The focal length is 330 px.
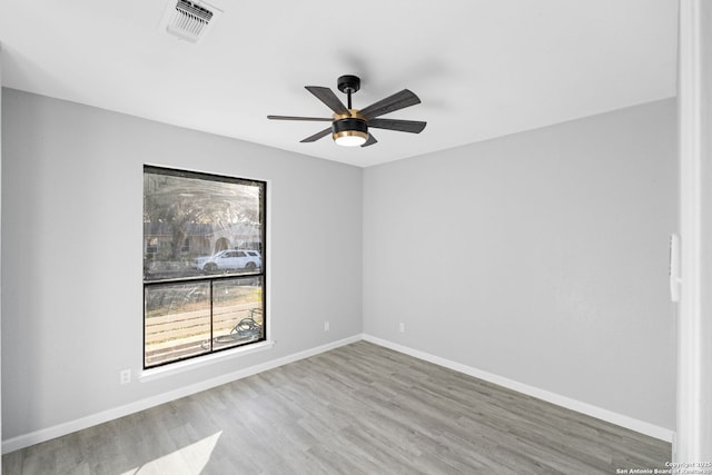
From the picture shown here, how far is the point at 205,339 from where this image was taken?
351 cm

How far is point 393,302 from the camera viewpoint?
4543mm

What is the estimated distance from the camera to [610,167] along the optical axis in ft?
9.16

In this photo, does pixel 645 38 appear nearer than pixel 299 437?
Yes

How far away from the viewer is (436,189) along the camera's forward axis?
4.06 m

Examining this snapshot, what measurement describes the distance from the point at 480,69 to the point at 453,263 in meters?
2.25

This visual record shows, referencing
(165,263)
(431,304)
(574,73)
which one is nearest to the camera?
(574,73)

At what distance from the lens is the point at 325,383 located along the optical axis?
3.49m

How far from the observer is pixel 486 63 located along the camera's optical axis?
81.7 inches

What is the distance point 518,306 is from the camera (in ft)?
10.9

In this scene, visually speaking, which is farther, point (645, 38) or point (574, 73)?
point (574, 73)

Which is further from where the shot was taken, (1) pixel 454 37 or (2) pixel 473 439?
(2) pixel 473 439

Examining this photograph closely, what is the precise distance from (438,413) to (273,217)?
106 inches

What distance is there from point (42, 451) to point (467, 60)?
13.0 ft

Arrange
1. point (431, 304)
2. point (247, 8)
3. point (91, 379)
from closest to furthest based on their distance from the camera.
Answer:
point (247, 8) → point (91, 379) → point (431, 304)

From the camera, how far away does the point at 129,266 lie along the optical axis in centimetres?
292

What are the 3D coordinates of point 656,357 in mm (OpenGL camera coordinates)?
(2349, -938, -2574)

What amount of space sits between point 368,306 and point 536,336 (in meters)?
2.29

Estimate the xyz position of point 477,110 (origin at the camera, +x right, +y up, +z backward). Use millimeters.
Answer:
(1033, 1075, -2797)

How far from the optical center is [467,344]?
3732 millimetres

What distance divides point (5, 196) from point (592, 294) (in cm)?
469

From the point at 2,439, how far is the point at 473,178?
15.0 feet

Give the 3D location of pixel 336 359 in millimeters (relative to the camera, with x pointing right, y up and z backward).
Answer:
(-245, -1539, -4148)
